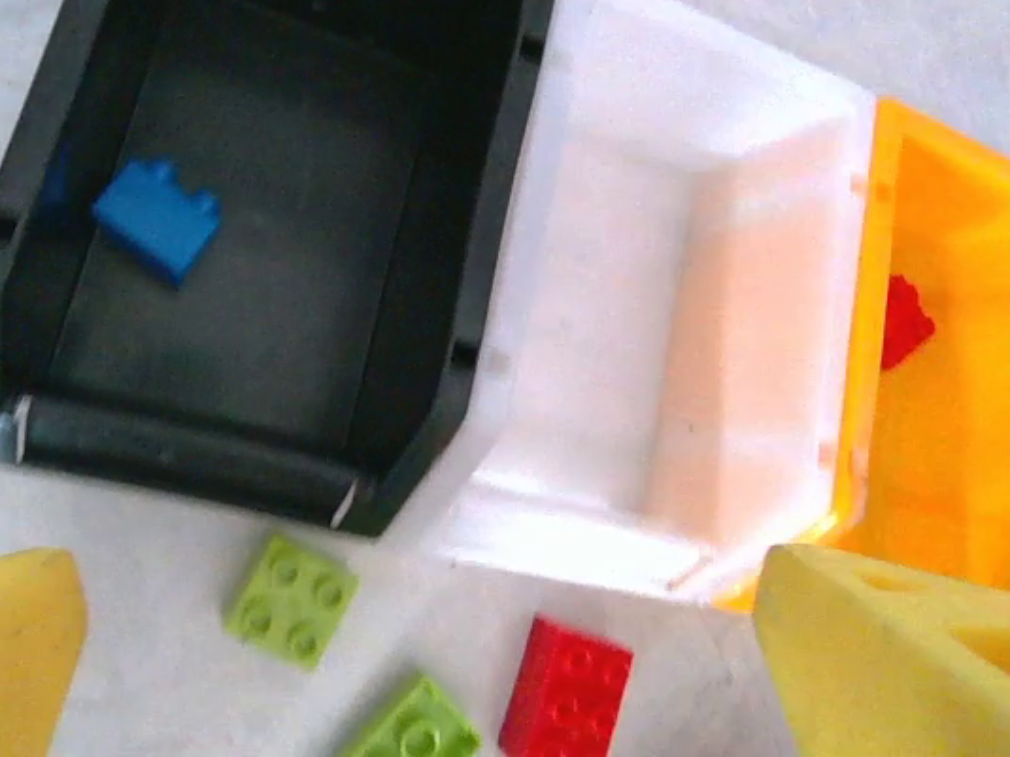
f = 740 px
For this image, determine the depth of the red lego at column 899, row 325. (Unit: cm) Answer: 31.6 cm.
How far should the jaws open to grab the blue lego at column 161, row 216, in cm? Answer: 3.3 cm.
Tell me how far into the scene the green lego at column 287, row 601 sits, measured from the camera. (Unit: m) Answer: 0.228 m.
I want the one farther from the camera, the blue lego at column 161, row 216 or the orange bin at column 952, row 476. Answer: The orange bin.
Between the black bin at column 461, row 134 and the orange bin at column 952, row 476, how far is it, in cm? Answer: 25.8 cm.
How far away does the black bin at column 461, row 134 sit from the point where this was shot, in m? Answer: 0.237 m.
